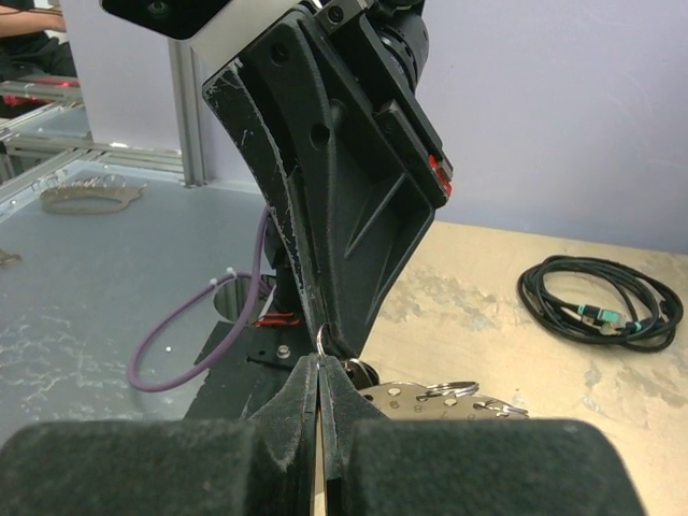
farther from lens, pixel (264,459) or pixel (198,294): pixel (198,294)
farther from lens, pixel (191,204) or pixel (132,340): pixel (191,204)
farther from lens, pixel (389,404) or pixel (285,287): pixel (285,287)
